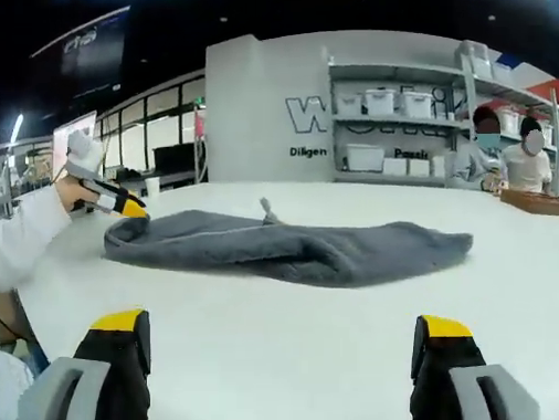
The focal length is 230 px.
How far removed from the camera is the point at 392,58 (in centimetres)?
219.1

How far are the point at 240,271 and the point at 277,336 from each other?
0.134 m

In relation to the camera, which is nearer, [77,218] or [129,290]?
[129,290]

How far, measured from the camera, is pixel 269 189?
3.339 ft

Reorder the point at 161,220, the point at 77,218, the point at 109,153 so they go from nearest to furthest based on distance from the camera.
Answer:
the point at 161,220 < the point at 77,218 < the point at 109,153

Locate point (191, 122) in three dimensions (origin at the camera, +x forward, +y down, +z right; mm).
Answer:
(3698, -1546, -1536)

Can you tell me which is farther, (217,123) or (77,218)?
(217,123)

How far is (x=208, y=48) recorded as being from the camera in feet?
8.625

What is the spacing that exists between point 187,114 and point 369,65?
3.139m

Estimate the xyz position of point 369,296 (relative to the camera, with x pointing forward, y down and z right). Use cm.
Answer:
(23.0, 9.4, 9.9)

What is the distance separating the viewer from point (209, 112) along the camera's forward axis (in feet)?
9.446

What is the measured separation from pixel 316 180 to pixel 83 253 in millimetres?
2700

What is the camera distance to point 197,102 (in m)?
3.431

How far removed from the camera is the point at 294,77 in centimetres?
262.1

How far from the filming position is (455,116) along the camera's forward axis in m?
2.074

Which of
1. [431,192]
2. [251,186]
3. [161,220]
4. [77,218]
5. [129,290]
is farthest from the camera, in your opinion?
[251,186]

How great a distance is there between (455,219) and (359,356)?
0.512 meters

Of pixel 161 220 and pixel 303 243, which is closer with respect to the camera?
pixel 303 243

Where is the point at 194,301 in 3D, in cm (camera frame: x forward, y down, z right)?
(23.2, 10.1, -9.3)

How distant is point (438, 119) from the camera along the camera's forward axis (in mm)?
1678

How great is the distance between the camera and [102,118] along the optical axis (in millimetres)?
4397

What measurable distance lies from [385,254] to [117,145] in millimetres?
5951

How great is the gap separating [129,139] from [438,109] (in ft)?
18.602
